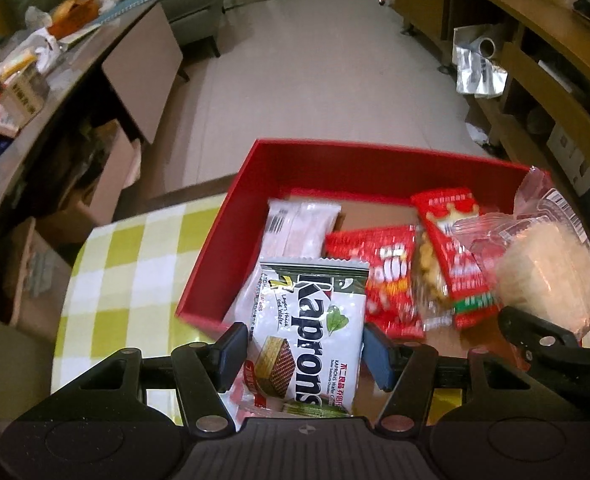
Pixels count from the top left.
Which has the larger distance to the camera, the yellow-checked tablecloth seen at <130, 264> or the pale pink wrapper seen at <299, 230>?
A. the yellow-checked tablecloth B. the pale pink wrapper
A.
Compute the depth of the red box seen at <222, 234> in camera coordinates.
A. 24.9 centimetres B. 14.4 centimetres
A.
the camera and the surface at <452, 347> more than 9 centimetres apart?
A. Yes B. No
A.
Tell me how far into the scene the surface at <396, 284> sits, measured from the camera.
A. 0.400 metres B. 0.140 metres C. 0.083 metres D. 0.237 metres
D.
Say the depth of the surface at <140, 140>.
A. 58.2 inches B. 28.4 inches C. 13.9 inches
B.
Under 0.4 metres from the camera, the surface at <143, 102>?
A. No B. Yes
A.
